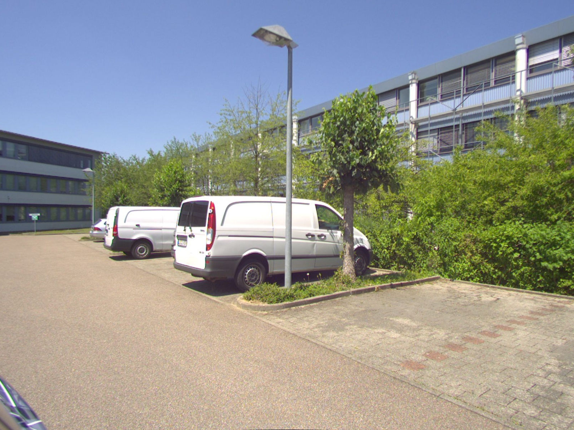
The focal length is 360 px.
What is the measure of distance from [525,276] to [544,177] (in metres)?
1.99

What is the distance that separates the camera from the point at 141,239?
13044 millimetres

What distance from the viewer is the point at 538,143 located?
8.03 m

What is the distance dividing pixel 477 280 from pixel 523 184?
2.25 metres

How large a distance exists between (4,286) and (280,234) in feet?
20.7

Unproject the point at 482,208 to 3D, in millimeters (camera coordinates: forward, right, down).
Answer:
(8982, 4922, -170)

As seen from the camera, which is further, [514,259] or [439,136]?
[439,136]

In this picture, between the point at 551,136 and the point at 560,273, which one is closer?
the point at 560,273

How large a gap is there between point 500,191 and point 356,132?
4263 mm

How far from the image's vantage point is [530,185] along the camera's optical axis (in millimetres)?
7282

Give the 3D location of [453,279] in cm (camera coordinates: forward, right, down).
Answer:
(819, 382, 144)

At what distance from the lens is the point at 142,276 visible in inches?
364

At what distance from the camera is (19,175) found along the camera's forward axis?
37.6 m

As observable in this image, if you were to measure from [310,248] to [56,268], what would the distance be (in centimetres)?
826

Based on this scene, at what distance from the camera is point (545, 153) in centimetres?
804

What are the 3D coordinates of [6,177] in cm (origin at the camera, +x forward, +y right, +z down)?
(3658, -2852, -373)

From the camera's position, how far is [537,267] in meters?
7.12

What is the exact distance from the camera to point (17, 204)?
3750 centimetres

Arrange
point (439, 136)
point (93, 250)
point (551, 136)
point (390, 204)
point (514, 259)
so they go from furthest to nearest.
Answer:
point (439, 136), point (93, 250), point (390, 204), point (551, 136), point (514, 259)

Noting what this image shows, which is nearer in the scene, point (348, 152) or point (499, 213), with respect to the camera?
point (348, 152)

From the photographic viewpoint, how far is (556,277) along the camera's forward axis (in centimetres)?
676

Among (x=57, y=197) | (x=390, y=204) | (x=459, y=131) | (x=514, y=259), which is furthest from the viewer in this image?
(x=57, y=197)

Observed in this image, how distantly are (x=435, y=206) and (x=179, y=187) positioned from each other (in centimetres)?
1112
